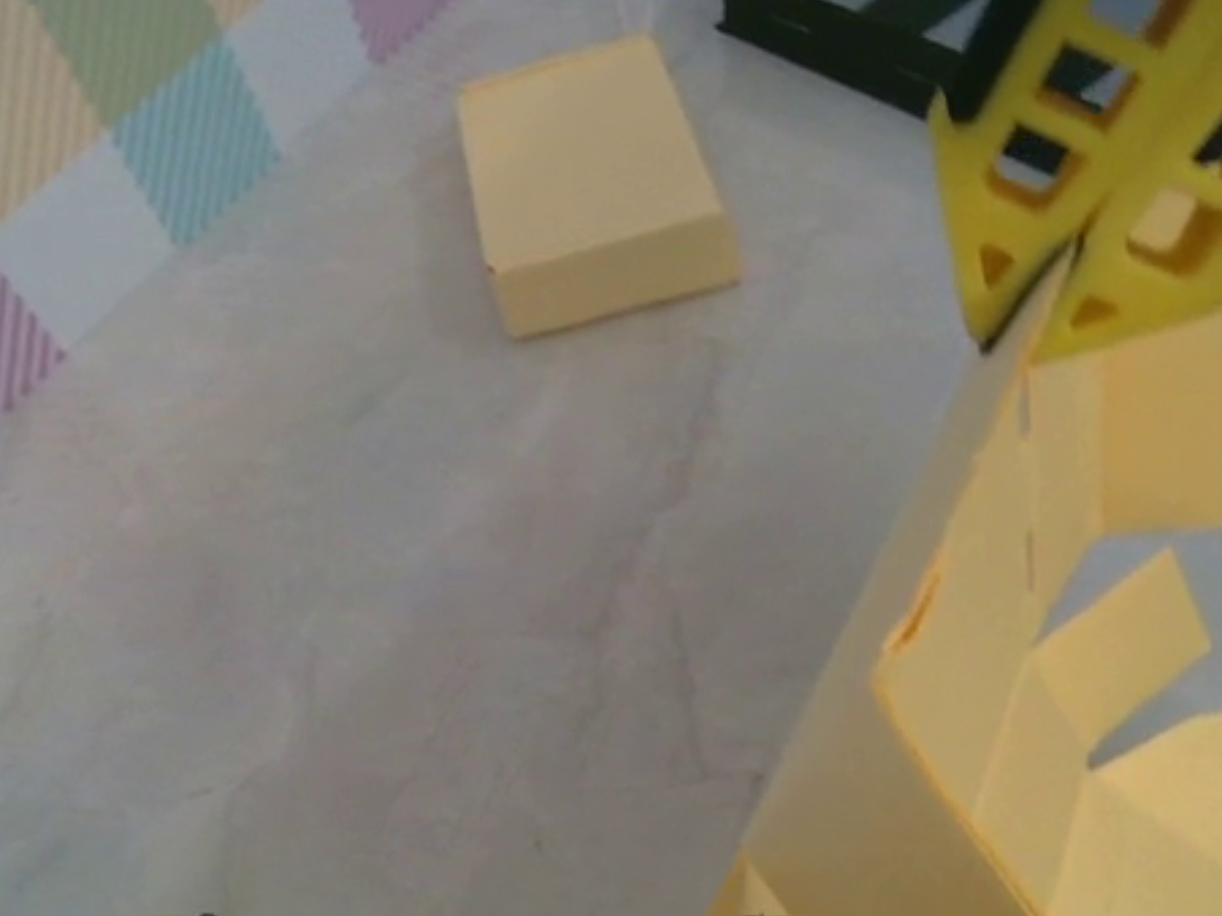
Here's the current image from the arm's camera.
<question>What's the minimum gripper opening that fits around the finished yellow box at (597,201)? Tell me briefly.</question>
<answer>I'd estimate 10 centimetres.</answer>
